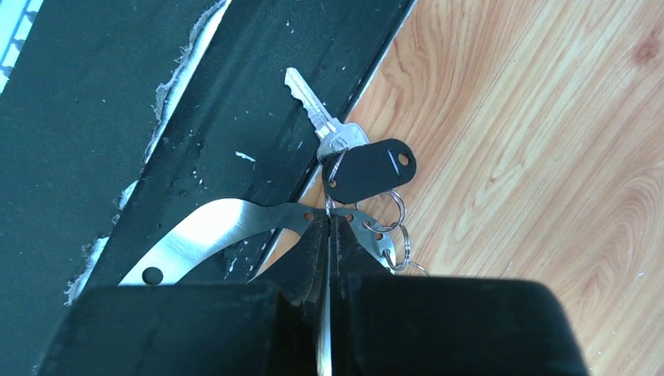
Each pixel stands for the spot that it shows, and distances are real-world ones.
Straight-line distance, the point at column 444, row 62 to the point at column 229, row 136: 10.2 cm.
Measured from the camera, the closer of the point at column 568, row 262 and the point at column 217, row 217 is the point at column 217, row 217.
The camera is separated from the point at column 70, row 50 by 12.6 cm.
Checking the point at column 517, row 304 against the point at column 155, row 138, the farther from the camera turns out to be the point at column 155, row 138.
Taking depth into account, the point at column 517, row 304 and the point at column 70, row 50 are 16.1 cm apart.
